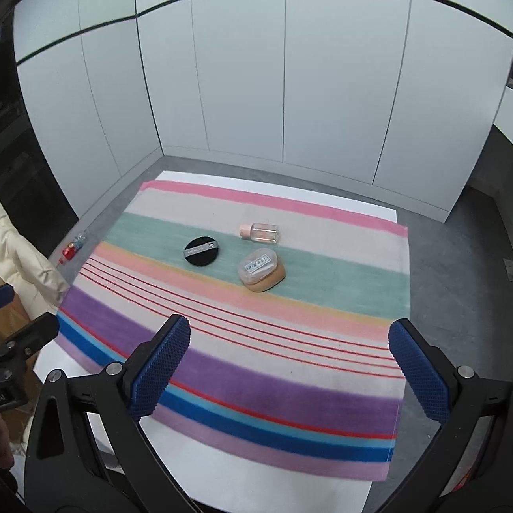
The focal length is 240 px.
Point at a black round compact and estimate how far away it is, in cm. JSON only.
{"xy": [202, 251], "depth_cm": 35.8}
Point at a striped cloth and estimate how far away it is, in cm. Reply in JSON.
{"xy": [246, 355], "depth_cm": 27.6}
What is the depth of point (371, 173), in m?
1.068
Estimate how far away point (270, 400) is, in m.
0.241
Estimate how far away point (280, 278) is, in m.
0.340
